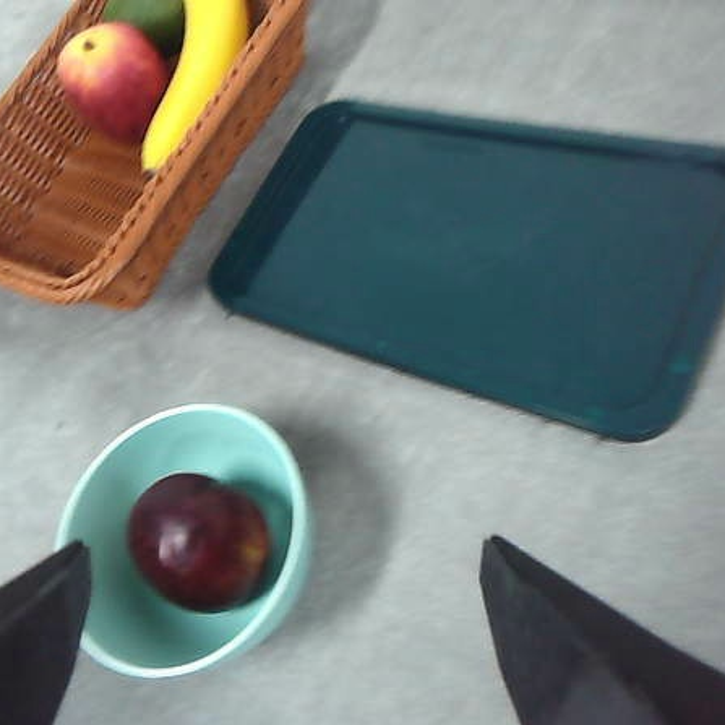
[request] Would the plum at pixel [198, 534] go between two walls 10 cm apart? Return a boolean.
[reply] true
